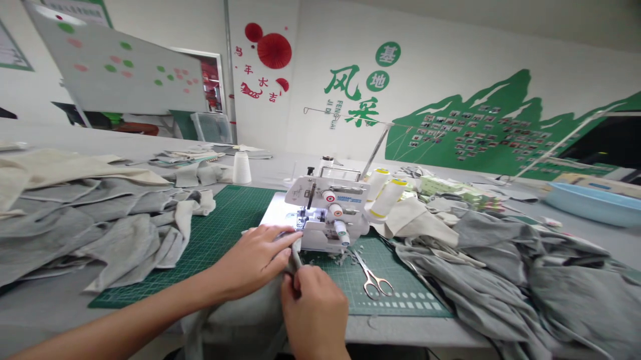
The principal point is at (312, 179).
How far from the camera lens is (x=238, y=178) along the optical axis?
64.4 cm

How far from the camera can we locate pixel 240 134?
3.172m

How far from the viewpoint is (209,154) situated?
3.000 ft

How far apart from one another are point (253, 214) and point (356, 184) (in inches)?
14.06

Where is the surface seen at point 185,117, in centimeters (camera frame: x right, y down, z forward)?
(-174.5, -112.8, 213.8)

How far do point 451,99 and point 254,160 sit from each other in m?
3.681

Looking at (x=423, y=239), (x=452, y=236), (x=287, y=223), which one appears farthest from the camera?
(x=423, y=239)

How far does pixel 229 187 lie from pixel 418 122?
11.584ft

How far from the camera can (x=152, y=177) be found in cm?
47.7

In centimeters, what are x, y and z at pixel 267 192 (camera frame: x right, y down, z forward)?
(-18.3, 7.3, 63.1)

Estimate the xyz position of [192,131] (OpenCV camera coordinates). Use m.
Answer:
(-1.809, -0.957, 2.345)

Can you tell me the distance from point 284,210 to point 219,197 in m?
0.320

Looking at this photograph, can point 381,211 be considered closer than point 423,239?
Yes

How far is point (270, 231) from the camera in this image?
0.865 ft

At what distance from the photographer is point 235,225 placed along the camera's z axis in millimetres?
437

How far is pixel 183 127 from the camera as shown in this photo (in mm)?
2262

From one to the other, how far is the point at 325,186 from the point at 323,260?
238 millimetres

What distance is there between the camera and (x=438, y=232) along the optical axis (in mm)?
414

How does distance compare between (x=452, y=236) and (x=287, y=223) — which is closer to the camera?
(x=287, y=223)

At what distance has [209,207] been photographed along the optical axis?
488mm

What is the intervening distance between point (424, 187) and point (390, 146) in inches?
94.43

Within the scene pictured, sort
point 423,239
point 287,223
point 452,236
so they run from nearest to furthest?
point 287,223
point 452,236
point 423,239
